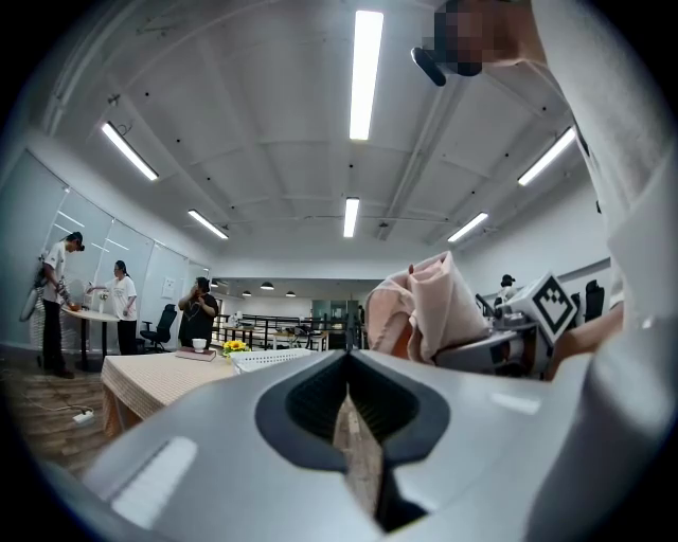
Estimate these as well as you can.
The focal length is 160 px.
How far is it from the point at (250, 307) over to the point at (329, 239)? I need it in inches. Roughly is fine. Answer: 152 inches
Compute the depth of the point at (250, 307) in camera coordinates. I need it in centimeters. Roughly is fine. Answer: 535 centimeters
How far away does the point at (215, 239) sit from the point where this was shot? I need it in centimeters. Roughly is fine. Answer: 429 centimeters
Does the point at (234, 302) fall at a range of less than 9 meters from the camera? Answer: yes
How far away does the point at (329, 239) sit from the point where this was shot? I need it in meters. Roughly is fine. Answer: 4.63 meters
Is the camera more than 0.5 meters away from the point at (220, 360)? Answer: yes
